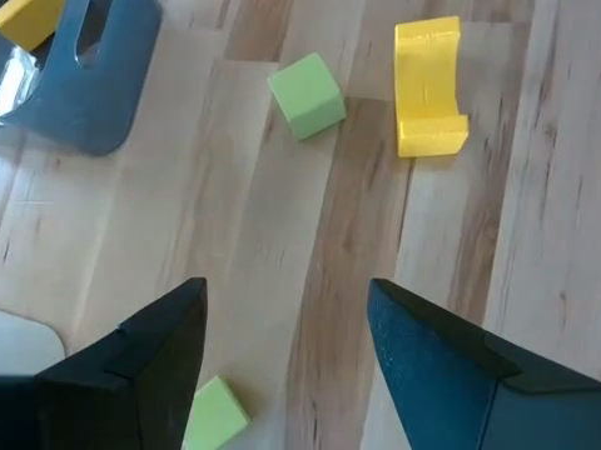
Tell me if the green cube @ column 306, row 89 would slide into a 2 cm opening without touching the sides.
A: No
B: Yes
A
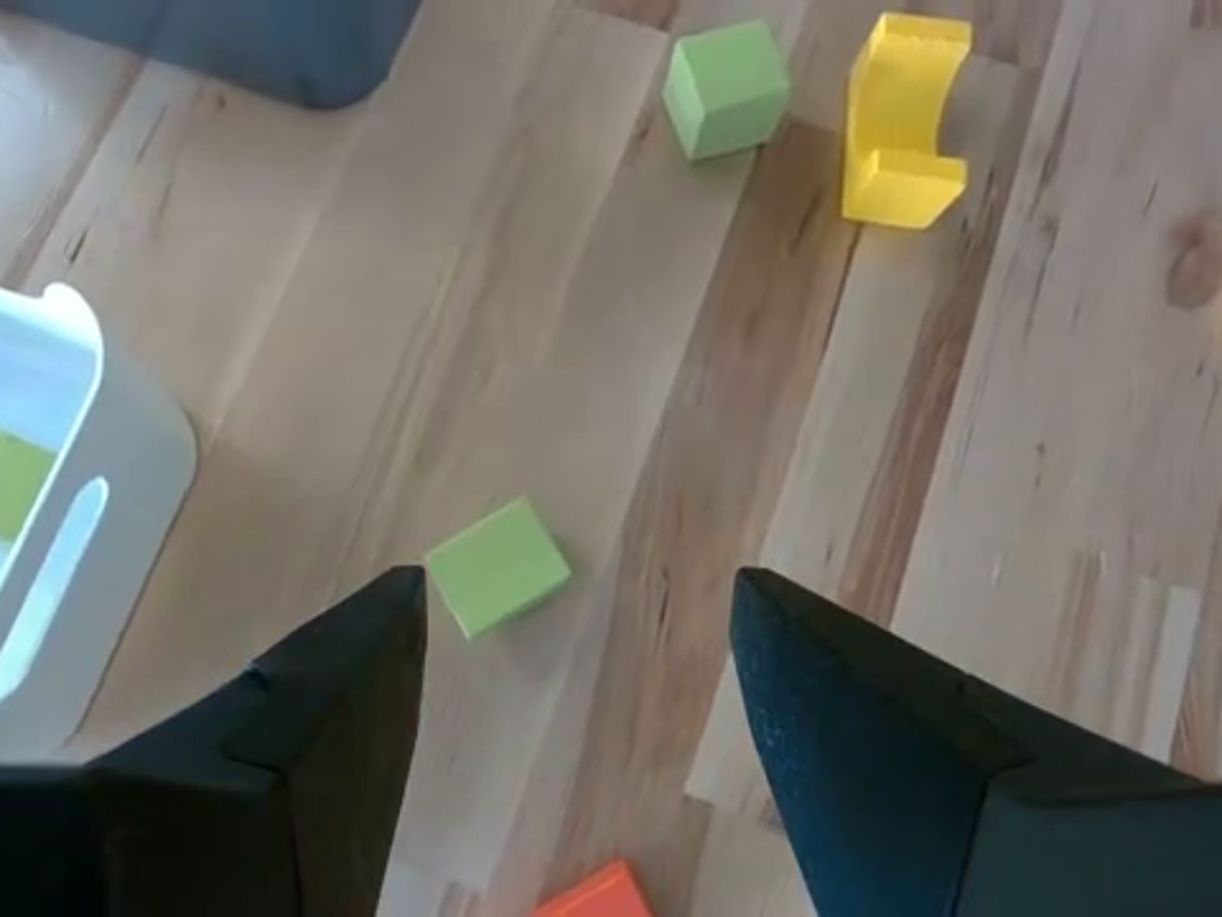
Tell me if the small light green cube block @ column 497, row 569 would slide into a 1 cm opening without touching the sides.
A: Yes
B: No
B
